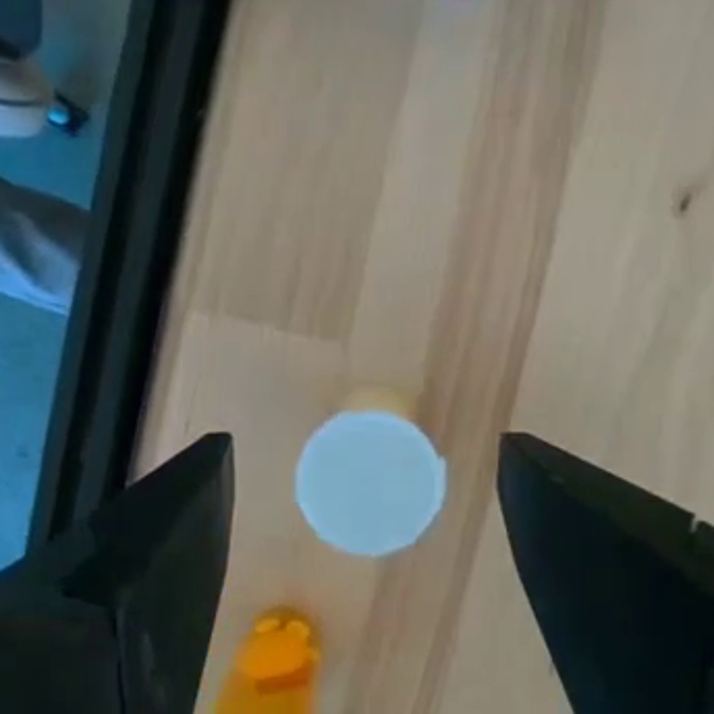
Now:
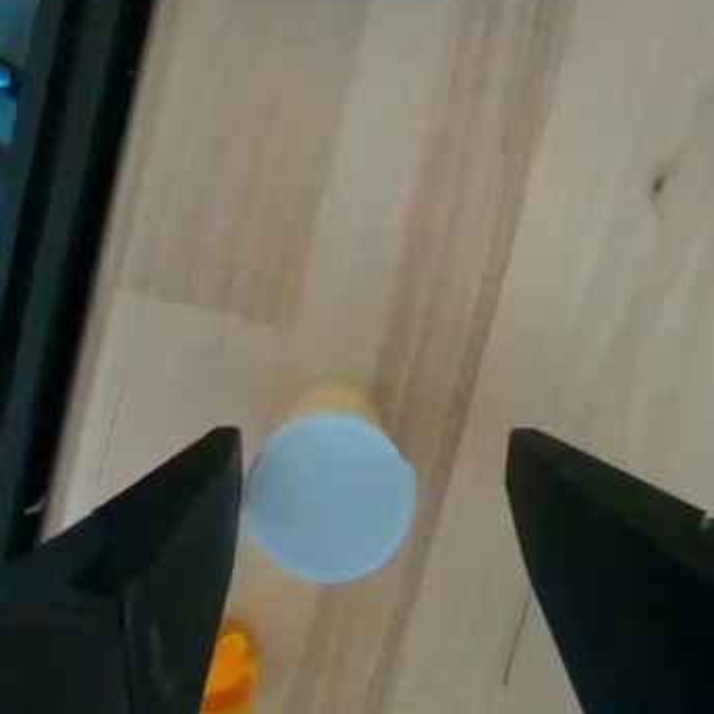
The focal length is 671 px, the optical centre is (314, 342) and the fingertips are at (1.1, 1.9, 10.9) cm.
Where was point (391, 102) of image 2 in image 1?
[434, 135]
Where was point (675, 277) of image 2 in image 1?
[703, 287]
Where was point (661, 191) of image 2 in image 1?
[687, 210]
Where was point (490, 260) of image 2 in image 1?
[529, 274]
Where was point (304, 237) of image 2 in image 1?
[357, 259]
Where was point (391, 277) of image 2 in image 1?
[437, 292]
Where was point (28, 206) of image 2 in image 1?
[111, 234]
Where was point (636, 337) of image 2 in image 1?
[668, 343]
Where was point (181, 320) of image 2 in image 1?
[246, 336]
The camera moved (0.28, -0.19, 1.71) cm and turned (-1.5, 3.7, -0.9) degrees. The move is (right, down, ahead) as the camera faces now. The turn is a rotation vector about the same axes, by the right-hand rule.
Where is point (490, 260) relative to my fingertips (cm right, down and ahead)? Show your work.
Same point in image 1: (529, 274)
Lens distortion: small
Corrected for the turn = (529, 274) rotated by (1.5, -3.7, 0.9) degrees = (484, 261)
Shift in x = 484 - 490 = -6 px, too small to triangulate
Depth by eye ≈ 16.2 cm
Right of the camera = (x - centre x) × depth / focal length = (490 - 314) × 16.2 / 671 = 4.2 cm
Down from the camera = (y - centre y) × depth / focal length = (260 - 342) × 16.2 / 671 = -2.0 cm
From the fingertips = (right, down, depth) - fingertips = (4.2, -2.0, 16.2) - (1.1, 1.9, 10.9) = (3.1, -3.9, 5.3) cm
Between the fingers? no
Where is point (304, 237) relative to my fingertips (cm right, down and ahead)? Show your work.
Same point in image 1: (357, 259)
Lens distortion: small
Corrected for the turn = (357, 259) rotated by (1.5, -3.7, 0.9) degrees = (315, 242)
Shift in x = 315 - 304 = 11 px
Pixels from centre = 315 - 314 = 1 px
Depth = (focal length × move right - pixels from centre × move ahead) / shift = (671 × 0.28 - 1 × 1.71) / 11 = (187.88 - 1.71) / 11 = 186.17 / 11 = 16.9 cm
Right of the camera = (x - centre x) × depth / focal length = (304 - 314) × 16.9 / 671 = -0.3 cm
Down from the camera = (y - centre y) × depth / focal length = (237 - 342) × 16.9 / 671 = -2.6 cm
From the fingertips = (right, down, depth) - fingertips = (-0.3, -2.6, 16.9) - (1.1, 1.9, 10.9) = (-1.4, -4.5, 6.0) cm
Between the fingers? no
